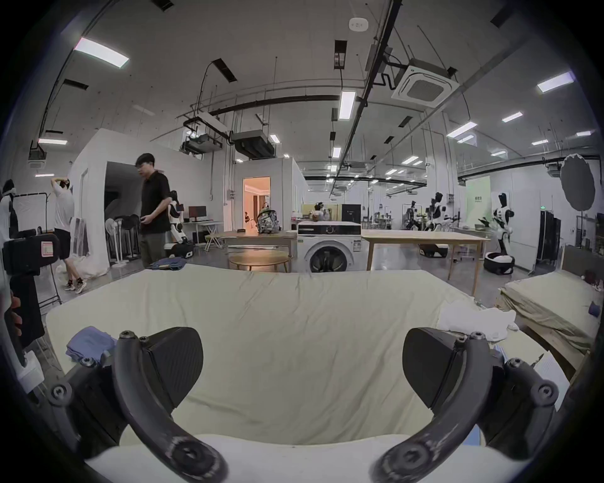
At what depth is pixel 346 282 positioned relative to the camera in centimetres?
94.6

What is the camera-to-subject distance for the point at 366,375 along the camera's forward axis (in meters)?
0.338

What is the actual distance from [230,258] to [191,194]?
466.5 centimetres

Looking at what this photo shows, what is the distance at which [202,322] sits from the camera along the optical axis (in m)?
0.540

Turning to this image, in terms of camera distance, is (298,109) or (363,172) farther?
(363,172)

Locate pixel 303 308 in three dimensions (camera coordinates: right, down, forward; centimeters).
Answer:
(0.7, 26.8, 68.3)

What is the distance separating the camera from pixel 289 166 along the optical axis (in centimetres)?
638.8

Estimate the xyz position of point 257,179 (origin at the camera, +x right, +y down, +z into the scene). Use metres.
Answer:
(-1.783, -2.489, 6.764)

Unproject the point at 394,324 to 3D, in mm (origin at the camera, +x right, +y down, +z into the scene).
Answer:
(322, 290, 530)

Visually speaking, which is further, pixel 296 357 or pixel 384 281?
pixel 384 281

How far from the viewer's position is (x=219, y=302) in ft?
2.311

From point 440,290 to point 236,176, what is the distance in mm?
7246

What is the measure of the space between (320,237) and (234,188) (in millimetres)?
6079

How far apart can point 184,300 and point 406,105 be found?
804.1 centimetres

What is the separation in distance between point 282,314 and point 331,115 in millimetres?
8273

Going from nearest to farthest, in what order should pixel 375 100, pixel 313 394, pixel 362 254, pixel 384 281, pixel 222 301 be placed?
pixel 313 394 → pixel 222 301 → pixel 384 281 → pixel 362 254 → pixel 375 100

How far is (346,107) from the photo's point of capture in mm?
3259

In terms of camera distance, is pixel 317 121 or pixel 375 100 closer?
pixel 375 100

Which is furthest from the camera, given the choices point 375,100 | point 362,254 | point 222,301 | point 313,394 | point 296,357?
point 375,100

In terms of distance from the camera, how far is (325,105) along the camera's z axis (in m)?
5.630

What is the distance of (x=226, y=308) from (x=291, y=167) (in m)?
6.502

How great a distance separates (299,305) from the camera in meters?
0.710

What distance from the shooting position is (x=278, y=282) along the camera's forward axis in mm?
958
